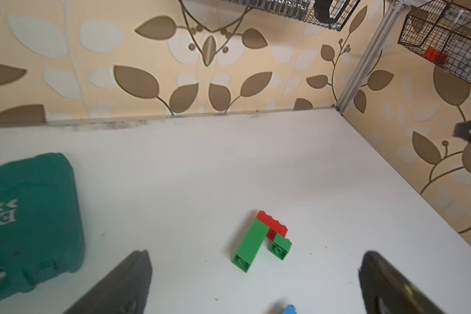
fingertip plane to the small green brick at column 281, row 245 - 22.0 centimeters.
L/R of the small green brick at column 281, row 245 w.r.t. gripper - Right.
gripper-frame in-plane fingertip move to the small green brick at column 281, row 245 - Right 4.5 centimeters; down 26.6 centimeters.
